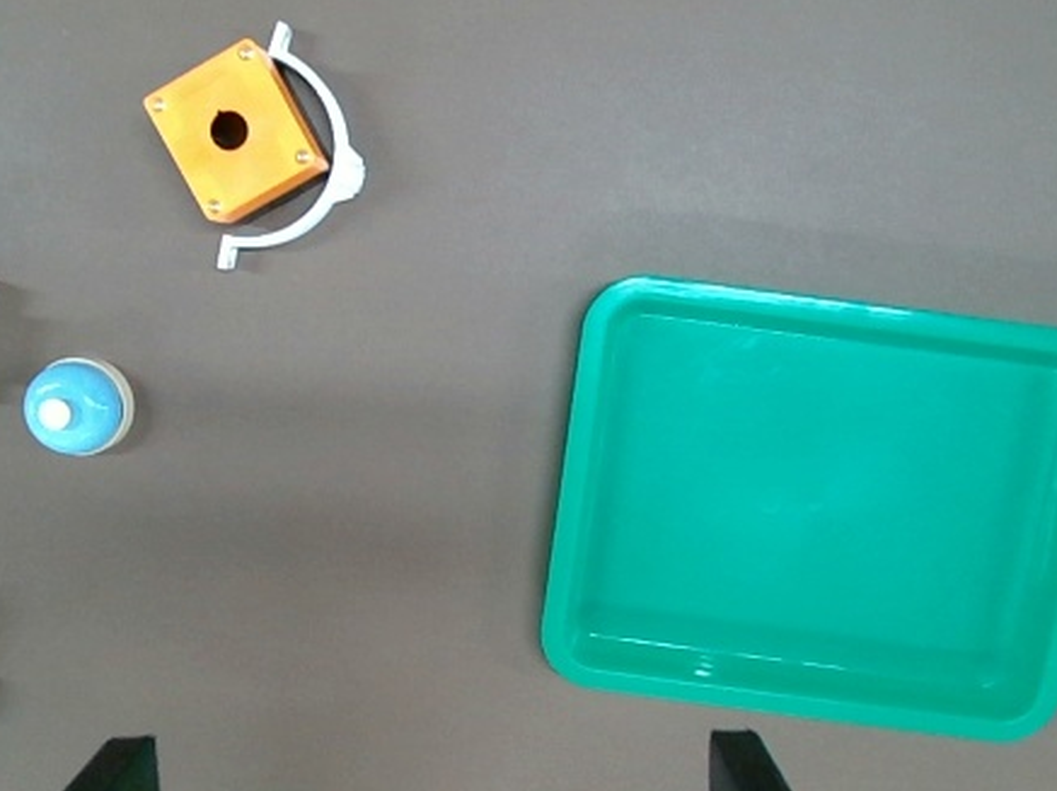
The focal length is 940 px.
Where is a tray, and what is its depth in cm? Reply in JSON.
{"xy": [833, 509], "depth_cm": 60.0}
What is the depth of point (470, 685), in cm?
63.1
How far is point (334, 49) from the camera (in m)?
0.571
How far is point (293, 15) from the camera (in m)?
0.568
